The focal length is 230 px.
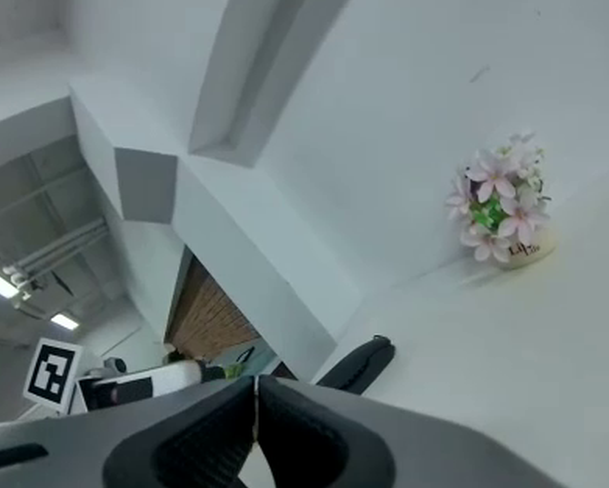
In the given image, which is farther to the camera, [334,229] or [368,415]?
[334,229]

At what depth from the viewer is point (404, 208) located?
55.3cm

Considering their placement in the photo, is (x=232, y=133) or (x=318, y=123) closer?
(x=318, y=123)

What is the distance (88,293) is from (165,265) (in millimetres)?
3550

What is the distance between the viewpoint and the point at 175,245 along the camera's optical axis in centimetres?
118.5

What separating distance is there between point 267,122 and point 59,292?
411.1 centimetres

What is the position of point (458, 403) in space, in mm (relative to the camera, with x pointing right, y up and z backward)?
(205, -195, -246)

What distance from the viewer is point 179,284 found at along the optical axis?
1607 mm

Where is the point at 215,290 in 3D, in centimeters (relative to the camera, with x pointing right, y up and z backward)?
(-58.7, -31.3, -147.3)

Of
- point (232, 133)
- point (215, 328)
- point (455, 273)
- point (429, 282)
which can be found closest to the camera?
point (455, 273)

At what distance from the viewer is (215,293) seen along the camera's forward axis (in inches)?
58.94

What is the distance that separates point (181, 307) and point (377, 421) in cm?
263.1

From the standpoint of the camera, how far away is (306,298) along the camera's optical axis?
63.0cm

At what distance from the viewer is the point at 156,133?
0.622 m

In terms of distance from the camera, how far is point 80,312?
3.330m

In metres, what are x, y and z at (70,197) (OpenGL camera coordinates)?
(-2.453, 0.553, -1.760)

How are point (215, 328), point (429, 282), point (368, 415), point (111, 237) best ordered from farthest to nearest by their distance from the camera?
point (111, 237) > point (215, 328) > point (429, 282) > point (368, 415)

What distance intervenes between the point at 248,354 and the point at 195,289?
2.675 feet

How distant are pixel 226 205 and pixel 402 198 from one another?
455 mm

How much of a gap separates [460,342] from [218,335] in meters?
2.030

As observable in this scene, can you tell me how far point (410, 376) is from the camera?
0.349 metres

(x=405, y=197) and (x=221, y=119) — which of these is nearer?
(x=405, y=197)

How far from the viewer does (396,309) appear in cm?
56.6
